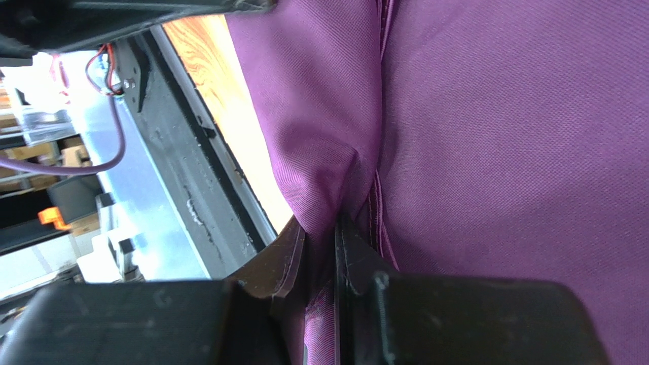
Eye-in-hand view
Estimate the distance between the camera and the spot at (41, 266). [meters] 3.249 m
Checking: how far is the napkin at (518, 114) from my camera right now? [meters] 0.086 m
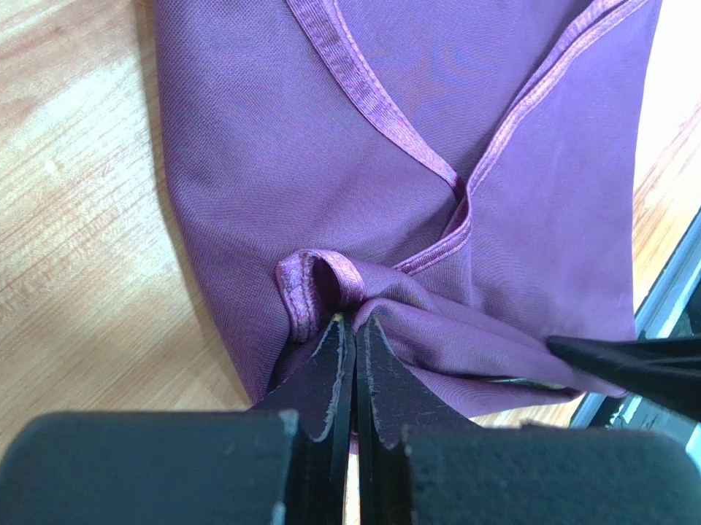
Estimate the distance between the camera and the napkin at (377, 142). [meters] 0.162 m
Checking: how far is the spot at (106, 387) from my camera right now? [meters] 0.121 m
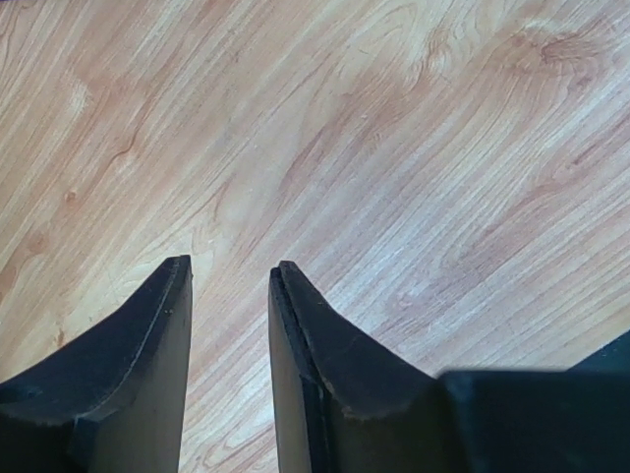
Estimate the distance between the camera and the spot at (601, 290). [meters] 0.311 m
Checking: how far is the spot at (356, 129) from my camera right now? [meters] 0.324 m
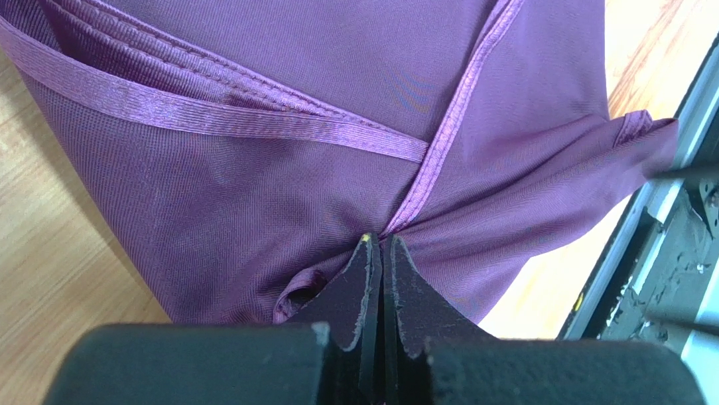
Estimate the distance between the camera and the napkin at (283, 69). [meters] 0.135 m
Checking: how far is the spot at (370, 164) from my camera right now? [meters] 0.152 m
